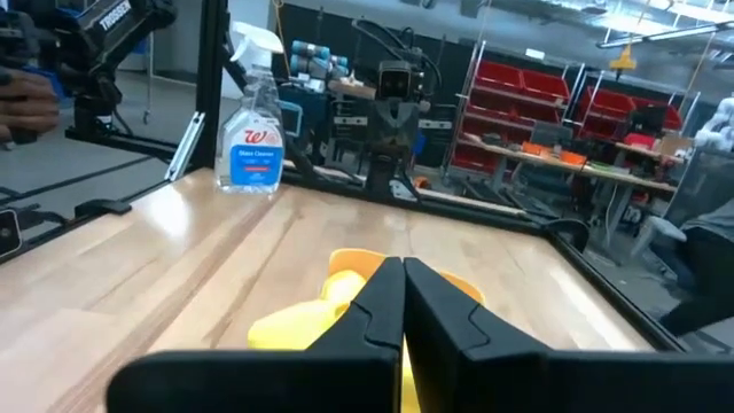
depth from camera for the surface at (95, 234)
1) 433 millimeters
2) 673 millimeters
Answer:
1)
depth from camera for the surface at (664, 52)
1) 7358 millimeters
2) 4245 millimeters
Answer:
2)
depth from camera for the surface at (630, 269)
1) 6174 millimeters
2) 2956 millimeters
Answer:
2)
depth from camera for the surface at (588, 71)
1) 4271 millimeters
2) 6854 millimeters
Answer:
1)
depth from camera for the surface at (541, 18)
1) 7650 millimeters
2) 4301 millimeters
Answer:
2)
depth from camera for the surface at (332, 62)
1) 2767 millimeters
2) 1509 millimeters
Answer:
1)
